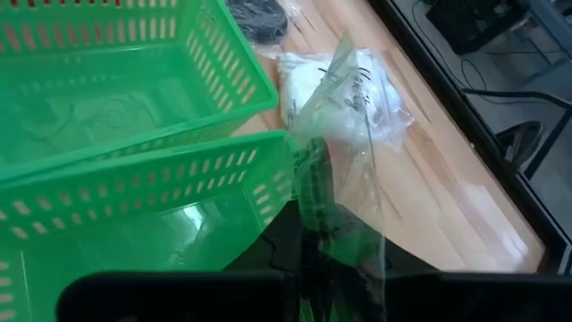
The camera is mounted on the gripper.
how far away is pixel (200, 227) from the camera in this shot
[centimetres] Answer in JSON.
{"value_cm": 17.9}
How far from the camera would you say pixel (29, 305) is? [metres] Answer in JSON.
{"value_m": 0.134}
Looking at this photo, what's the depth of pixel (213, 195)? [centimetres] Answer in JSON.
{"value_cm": 18.8}
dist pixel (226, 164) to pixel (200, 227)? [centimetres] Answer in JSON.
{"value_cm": 4.7}
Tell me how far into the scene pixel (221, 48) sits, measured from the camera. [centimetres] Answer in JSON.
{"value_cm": 19.0}
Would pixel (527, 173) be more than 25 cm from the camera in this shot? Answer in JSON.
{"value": true}
